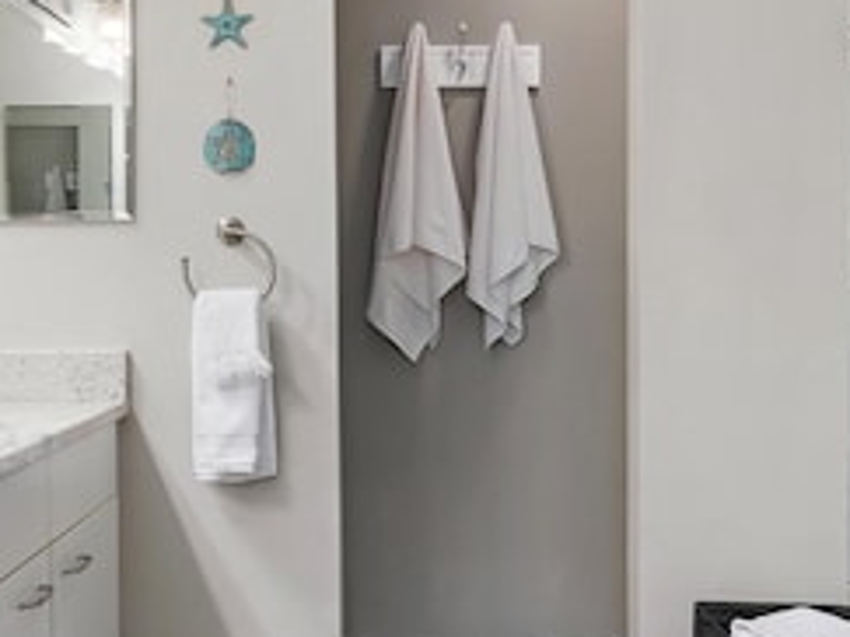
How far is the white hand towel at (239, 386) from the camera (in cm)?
226.2
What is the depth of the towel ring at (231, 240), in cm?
234.1
